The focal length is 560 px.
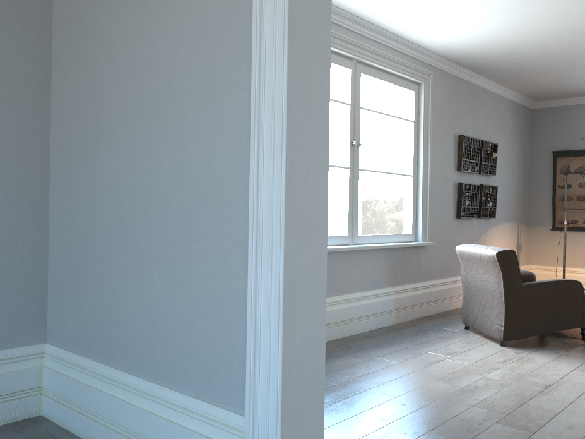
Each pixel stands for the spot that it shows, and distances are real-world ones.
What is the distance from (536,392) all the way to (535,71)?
4.36m

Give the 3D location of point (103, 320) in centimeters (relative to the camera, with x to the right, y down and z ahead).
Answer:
(-86, 46, 253)

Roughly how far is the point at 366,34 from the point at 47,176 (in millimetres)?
3220

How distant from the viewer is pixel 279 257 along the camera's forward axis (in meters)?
1.79

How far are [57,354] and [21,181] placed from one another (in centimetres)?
88

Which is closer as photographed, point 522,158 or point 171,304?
point 171,304

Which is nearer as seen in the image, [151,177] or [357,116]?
[151,177]

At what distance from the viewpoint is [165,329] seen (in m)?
2.22

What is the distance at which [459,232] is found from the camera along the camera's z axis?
257 inches

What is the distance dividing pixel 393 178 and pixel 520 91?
18.3 meters

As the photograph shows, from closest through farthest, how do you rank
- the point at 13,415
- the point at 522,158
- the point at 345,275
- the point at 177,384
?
the point at 177,384
the point at 13,415
the point at 345,275
the point at 522,158

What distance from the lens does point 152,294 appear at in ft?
7.48

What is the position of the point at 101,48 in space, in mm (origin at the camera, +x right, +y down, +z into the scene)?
(-880, -787, 2556)

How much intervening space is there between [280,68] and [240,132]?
28 centimetres

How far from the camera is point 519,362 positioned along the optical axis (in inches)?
160

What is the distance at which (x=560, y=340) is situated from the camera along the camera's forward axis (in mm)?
4864

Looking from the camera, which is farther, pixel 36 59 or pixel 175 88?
pixel 36 59

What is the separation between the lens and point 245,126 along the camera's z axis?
1.92 metres

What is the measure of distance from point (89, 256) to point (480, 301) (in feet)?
11.5

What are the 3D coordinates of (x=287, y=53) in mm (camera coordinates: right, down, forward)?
(-16, -529, 1779)

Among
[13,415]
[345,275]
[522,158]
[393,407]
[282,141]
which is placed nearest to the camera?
[282,141]

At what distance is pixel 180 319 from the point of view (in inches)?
84.9

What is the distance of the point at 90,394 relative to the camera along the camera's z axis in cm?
252
